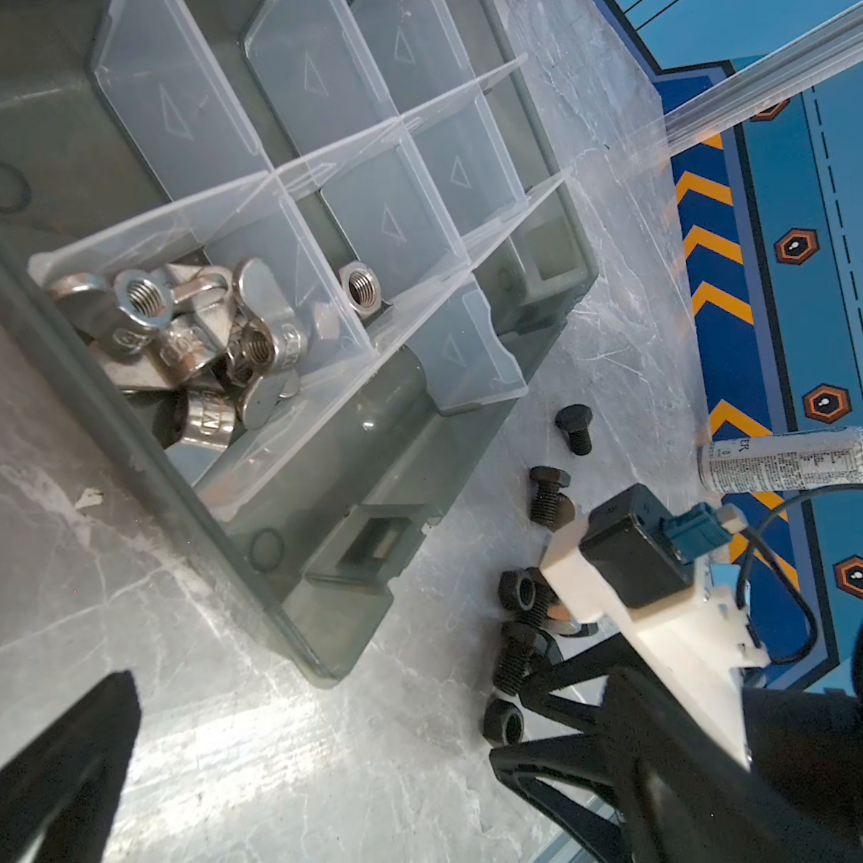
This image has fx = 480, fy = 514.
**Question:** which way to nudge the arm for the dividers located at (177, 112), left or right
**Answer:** Left.

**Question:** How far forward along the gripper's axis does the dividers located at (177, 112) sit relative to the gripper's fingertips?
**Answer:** Roughly 120 millimetres.

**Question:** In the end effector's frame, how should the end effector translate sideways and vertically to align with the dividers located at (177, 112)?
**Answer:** Left 60 millimetres, up 102 millimetres.

